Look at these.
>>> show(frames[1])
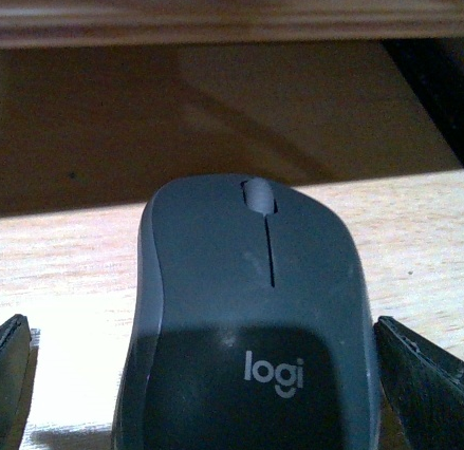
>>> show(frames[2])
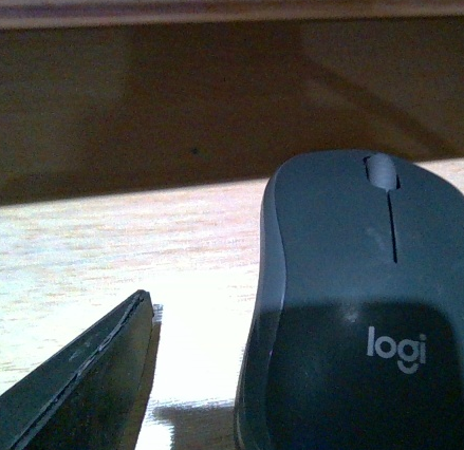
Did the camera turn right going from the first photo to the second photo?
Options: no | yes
no
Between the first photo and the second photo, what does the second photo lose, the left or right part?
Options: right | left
right
